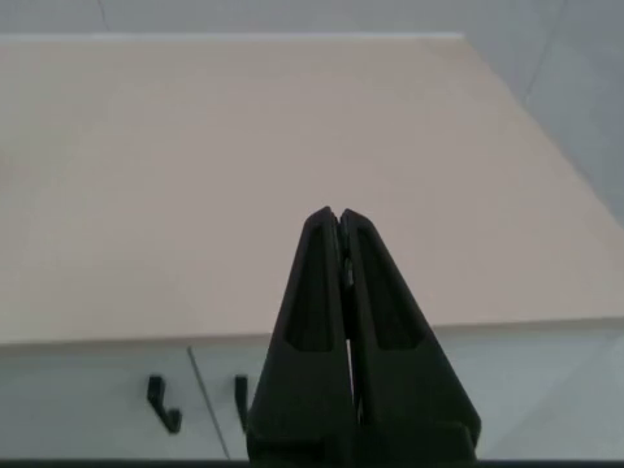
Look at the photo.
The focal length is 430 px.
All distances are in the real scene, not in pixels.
| the point at [445, 326] / the point at [388, 70] distance | 16 in. |
| the point at [586, 432] / the point at [0, 202] distance | 49 in. |
| the point at [177, 378] / the point at [230, 55] distance | 18 in. |
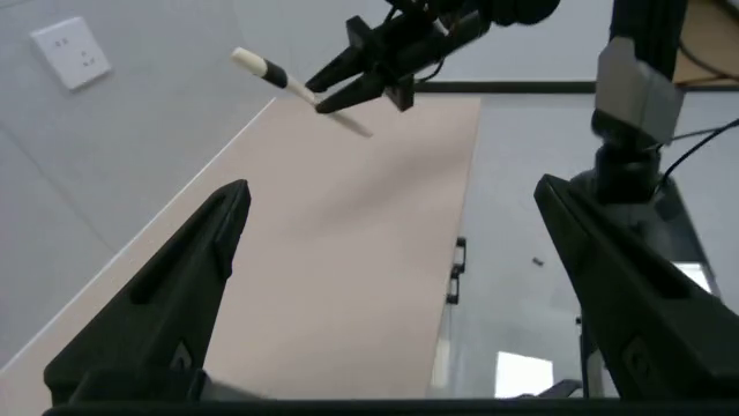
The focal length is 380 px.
| the point at [90, 245] / the point at [111, 65] distance | 11 in. |
| the point at [234, 136] / the point at [184, 205] distance | 10 in. |
| the point at [29, 210] / the point at [99, 281] distance | 6 in. |
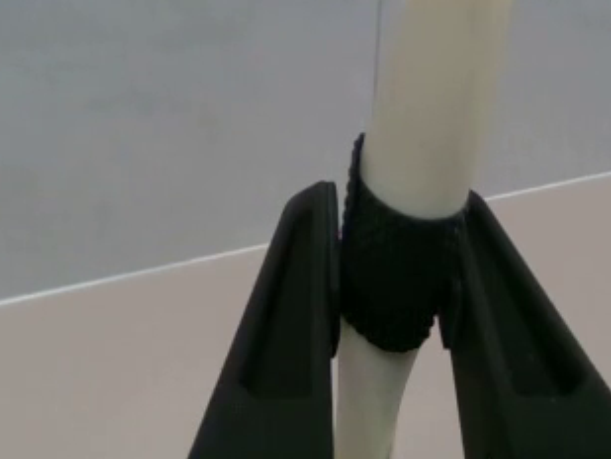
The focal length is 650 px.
| the point at [123, 230] / the point at [46, 80] distance | 6 in. |
| the point at [16, 58] / the point at [153, 161] distance | 5 in. |
| the point at [38, 297] / the point at [22, 248] distance | 2 in. |
